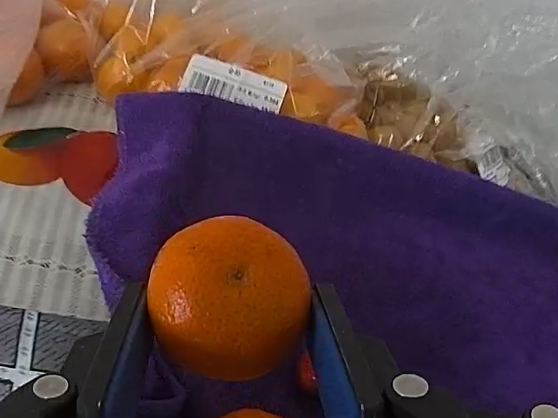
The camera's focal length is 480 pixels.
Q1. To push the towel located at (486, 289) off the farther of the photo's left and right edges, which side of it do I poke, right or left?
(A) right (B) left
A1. A

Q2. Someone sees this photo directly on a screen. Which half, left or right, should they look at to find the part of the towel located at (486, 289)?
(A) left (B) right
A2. B

